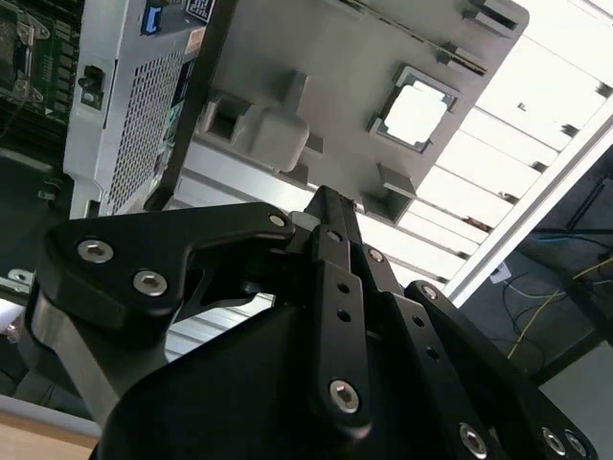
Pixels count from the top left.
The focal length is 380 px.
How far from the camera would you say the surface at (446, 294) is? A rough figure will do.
Around 454mm

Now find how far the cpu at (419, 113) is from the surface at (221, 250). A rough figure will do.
Around 276mm

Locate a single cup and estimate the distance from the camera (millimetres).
Not in view

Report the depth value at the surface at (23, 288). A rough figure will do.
Around 249mm

